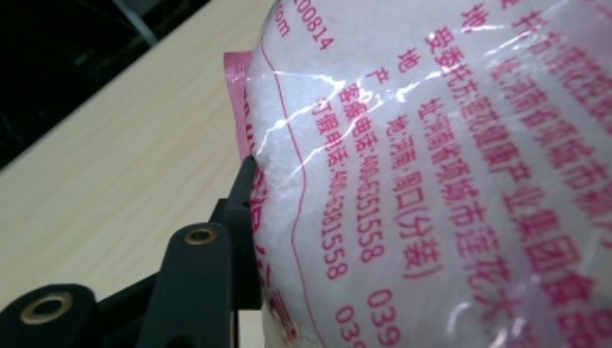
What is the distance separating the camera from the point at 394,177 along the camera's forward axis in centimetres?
7.6

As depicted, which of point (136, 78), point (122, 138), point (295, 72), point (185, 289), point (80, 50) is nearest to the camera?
point (185, 289)

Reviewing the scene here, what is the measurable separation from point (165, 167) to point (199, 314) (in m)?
0.278

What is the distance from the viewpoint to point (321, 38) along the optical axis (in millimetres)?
100

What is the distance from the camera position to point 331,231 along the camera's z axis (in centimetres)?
7.4

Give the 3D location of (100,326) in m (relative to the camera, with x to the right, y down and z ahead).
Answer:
(-0.035, 0.026, 0.063)

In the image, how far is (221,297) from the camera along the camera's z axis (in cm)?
6.1

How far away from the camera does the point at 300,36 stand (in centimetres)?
10.3

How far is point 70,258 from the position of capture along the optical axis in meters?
0.296

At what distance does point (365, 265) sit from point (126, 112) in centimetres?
38.6

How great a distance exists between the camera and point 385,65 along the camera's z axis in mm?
93

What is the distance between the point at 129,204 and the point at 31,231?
0.114 meters

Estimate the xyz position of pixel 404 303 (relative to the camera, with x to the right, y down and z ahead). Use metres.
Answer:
(0.016, 0.021, 0.059)

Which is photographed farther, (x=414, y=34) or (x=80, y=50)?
(x=80, y=50)

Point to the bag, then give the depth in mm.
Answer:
(477, 146), 69 mm

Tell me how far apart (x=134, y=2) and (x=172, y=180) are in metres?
1.466

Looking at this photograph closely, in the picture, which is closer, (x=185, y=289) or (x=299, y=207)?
(x=185, y=289)

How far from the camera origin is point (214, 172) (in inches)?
11.31
